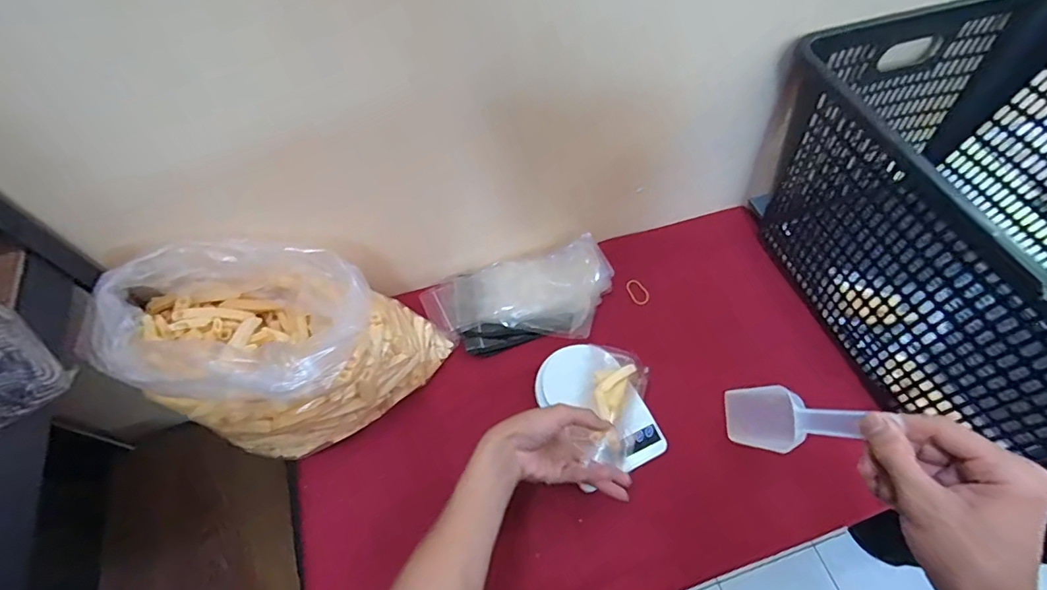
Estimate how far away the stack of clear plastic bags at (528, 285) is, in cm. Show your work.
Edges: (434, 323), (611, 266)
Physical span ~ 28.3 cm
Span in the image = sqrt((611 - 434)**2 + (323 - 266)**2) = 186 px
Focal length ~ 470 px
Depth = focal length * physical span / span in the image = 470 * 28.3 / 186 = 71.5 cm
